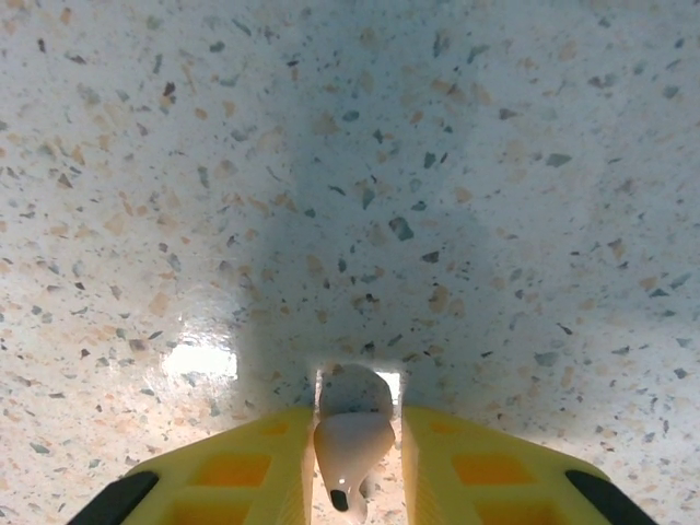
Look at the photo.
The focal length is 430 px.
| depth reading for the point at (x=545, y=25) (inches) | 2.5 |
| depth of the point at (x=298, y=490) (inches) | 2.5 |
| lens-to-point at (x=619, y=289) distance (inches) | 3.1 |
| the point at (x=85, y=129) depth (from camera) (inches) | 2.8 |
